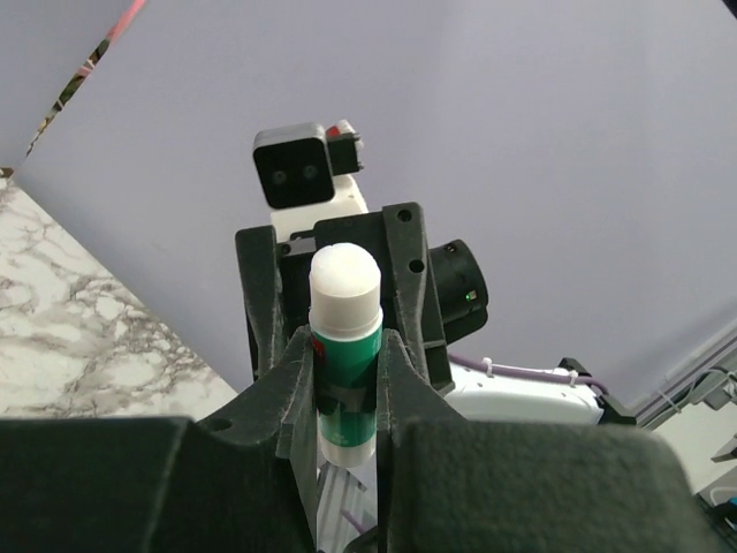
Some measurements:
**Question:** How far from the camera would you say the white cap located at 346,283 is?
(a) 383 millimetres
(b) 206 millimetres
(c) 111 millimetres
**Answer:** (c)

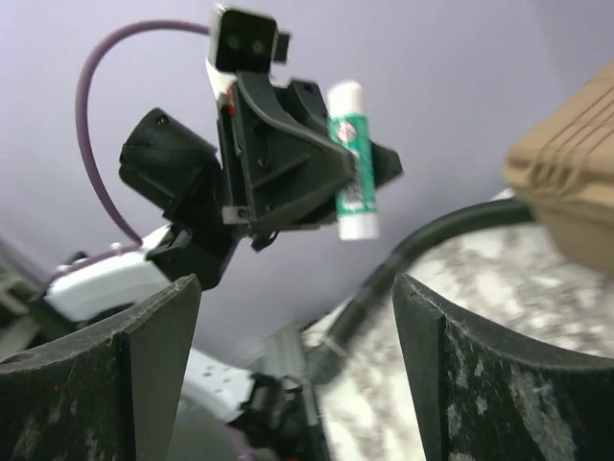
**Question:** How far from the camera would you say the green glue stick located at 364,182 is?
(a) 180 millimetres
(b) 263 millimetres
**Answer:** (a)

